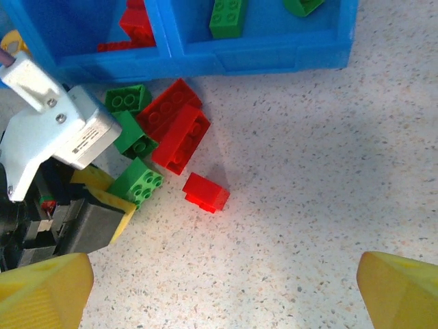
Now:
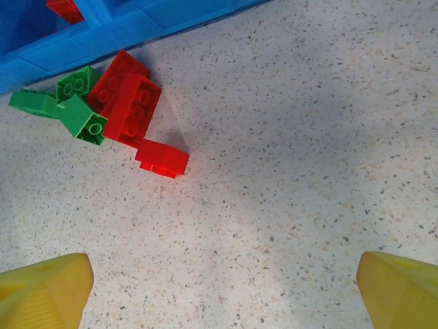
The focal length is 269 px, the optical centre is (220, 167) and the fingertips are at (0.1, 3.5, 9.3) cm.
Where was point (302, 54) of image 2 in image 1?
[351, 125]
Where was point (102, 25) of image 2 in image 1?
[173, 57]
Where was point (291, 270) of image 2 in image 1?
[314, 322]
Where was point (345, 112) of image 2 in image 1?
[384, 188]
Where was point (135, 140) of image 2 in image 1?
[177, 167]
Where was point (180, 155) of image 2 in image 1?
[221, 192]
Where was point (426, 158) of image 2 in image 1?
out of view
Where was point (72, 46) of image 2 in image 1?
[134, 66]
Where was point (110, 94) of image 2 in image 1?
[161, 119]
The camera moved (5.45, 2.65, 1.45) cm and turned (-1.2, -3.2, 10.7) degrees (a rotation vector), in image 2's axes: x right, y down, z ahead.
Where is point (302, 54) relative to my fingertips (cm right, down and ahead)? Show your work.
In image 1: (351, 125)
Lens distortion: small
Without the rotation = (351, 125) rotated by (1.2, 3.2, -10.7) degrees = (360, 92)
Parallax in x = 360 − 302 = 58 px
Pixels from centre = 360 − 220 = 140 px
Depth = (focal length × move right − pixels from centre × move ahead) / parallax = (269 × 5.45 − 140 × 1.45) / 58 = (1466.05 − 203) / 58 = 1263.05 / 58 = 21.8 cm
Right of the camera ≈ 6.8 cm
Down from the camera ≈ -9.3 cm
Offset = (right, down, depth) − fingertips = (6.8, -9.3, 21.8) − (0.1, 3.5, 9.3) = (6.7, -12.8, 12.5) cm
Is that point where the fingertips would close? no
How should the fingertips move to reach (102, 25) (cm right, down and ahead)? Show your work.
In image 1: (173, 57)
Lens distortion: small
Without the rotation = (173, 57) rotated by (1.2, 3.2, -10.7) degrees = (168, 61)
Parallax in x = 168 − 102 = 66 px
Pixels from centre = 168 − 220 = -52 px
Depth = (focal length × move right − pixels from centre × move ahead) / parallax = (269 × 5.45 − (-52) × 1.45) / 66 = (1466.05 − (-75.4)) / 66 = 1541.45 / 66 = 23.4 cm
Right of the camera ≈ -10.4 cm
Down from the camera ≈ -12.5 cm
Offset = (right, down, depth) − fingertips = (-10.4, -12.5, 23.4) − (0.1, 3.5, 9.3) = (-10.5, -16.0, 14.1) cm
Is that point where the fingertips would close? no
